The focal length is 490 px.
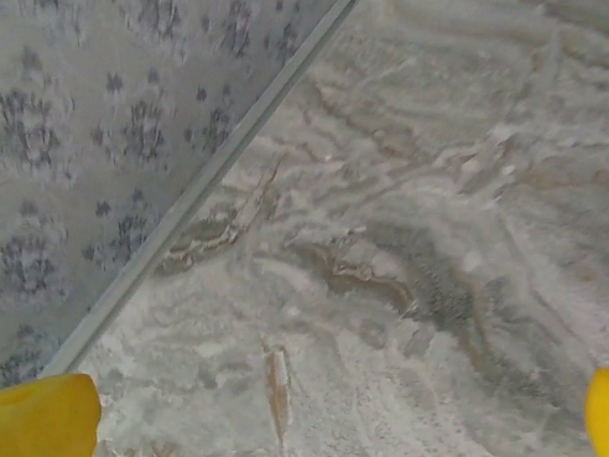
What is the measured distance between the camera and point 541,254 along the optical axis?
0.956ft

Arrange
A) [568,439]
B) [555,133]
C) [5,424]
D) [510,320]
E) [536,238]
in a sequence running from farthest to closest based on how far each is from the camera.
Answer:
[555,133] > [536,238] > [510,320] > [568,439] > [5,424]

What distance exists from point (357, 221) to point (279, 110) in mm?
117

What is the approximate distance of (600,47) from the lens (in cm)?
36.5

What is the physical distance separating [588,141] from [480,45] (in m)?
0.12

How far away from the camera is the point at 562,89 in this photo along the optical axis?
350 mm

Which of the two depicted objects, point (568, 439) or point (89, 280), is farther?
point (89, 280)

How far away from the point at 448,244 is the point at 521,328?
66 mm

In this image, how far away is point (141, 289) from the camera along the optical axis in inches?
12.60

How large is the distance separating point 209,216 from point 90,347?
4.34 inches

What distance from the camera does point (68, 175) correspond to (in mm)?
304

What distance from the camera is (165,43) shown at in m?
0.33

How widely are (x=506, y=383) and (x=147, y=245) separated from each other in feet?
0.83

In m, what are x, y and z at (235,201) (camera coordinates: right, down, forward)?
(-0.048, -0.019, 0.343)

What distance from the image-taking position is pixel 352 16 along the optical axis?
0.42 meters

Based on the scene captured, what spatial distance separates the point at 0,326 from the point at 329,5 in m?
0.41

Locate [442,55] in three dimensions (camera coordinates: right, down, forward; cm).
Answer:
(11.2, -14.1, 38.4)

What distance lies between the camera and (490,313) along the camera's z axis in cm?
27.9

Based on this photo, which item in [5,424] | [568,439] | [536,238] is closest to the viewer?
[5,424]

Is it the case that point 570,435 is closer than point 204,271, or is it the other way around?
point 570,435

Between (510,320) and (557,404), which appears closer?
(557,404)

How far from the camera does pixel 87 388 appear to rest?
95 millimetres

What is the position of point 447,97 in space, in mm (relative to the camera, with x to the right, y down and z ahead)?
(109, -100, 362)
